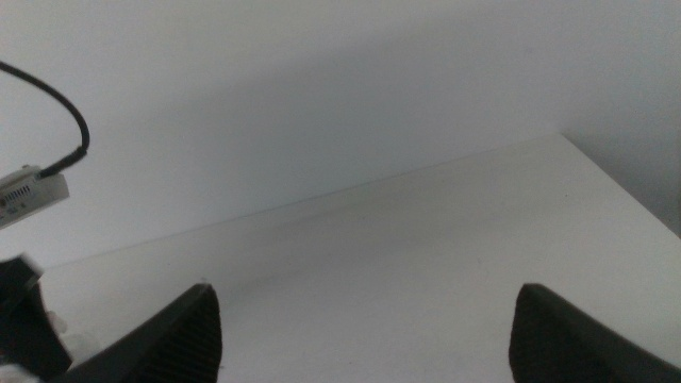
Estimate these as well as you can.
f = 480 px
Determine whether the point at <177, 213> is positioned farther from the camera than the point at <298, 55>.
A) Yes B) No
A) Yes

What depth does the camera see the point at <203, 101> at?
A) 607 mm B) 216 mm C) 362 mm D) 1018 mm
A) 607 mm

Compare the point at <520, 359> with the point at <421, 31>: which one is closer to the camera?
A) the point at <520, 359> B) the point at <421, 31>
A) the point at <520, 359>

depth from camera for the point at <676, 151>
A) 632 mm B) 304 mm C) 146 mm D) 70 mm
A) 632 mm

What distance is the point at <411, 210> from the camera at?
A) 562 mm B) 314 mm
A) 562 mm

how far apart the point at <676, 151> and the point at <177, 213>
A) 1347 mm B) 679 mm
B) 679 mm

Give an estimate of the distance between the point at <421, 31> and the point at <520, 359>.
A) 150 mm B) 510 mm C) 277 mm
B) 510 mm

